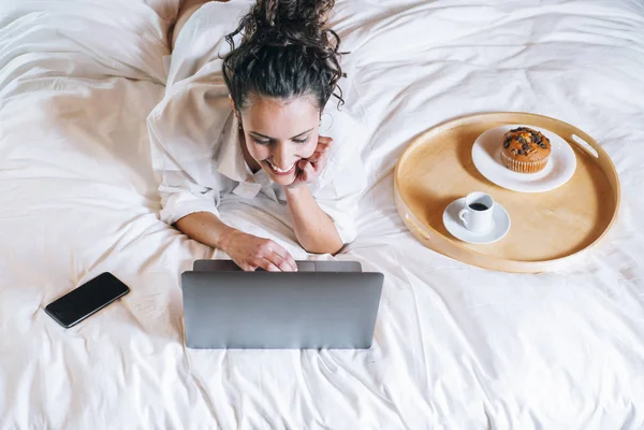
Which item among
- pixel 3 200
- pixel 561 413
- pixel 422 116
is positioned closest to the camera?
pixel 561 413

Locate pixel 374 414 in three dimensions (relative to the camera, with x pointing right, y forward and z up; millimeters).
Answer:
(90, 1213, -345)

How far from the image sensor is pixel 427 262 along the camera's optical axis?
1447 mm

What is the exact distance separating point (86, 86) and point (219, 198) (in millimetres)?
514

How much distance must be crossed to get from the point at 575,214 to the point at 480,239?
9.5 inches

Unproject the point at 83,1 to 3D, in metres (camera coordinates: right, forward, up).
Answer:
(-0.66, 1.95, 0.59)

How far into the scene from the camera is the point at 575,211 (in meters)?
1.55

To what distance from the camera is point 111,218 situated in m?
1.49

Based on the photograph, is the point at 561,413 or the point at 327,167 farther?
the point at 327,167

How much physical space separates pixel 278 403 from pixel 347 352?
0.16m

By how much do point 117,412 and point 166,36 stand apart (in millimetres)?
1217

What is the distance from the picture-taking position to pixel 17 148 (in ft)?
5.28

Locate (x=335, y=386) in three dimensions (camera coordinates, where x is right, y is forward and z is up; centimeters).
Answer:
(2, 123, -30)

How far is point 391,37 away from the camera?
1.92 meters

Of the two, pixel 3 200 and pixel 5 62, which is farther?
pixel 5 62

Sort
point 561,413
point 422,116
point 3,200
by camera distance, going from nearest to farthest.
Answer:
point 561,413 → point 3,200 → point 422,116

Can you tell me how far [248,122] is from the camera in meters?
1.31

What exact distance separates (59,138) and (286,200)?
56 centimetres

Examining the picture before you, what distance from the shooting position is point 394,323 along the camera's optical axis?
1316 mm

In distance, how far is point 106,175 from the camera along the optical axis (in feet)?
5.23

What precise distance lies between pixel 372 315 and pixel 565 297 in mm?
407

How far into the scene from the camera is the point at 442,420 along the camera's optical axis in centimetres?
122

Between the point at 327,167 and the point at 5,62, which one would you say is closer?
the point at 327,167
